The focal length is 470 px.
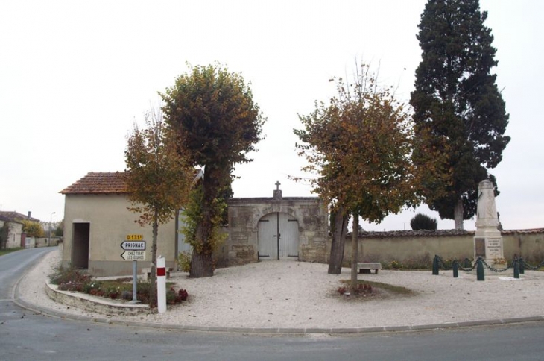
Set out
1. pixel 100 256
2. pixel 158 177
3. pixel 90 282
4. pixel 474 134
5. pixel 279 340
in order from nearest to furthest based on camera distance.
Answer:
1. pixel 279 340
2. pixel 158 177
3. pixel 90 282
4. pixel 100 256
5. pixel 474 134

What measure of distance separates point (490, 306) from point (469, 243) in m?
11.1

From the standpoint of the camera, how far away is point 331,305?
1227 cm

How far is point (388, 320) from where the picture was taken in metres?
10.5

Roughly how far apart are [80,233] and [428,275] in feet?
54.0

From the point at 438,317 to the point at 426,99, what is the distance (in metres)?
17.2

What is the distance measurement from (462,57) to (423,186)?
16.0 metres

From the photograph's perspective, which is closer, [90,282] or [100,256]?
[90,282]

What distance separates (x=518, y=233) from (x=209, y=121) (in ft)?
51.4

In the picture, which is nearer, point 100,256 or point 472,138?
point 100,256

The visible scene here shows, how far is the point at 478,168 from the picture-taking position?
24.2m

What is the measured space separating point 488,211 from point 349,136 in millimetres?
8552

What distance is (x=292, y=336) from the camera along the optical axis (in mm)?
9734

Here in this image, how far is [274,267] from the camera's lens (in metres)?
18.7

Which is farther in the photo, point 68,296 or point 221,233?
point 221,233

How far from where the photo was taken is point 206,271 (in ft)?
55.7

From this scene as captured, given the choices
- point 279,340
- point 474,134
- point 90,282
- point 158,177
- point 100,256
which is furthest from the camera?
point 474,134

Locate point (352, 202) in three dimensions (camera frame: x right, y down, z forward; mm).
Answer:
(2135, 580, 12516)

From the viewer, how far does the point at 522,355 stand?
7086mm

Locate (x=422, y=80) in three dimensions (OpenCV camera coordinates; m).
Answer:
(8.32, -5.56, 26.28)

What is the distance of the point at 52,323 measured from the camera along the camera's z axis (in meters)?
11.2

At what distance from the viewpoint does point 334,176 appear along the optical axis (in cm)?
1317

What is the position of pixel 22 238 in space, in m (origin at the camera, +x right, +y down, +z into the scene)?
(-34.31, 7.95, 65.25)
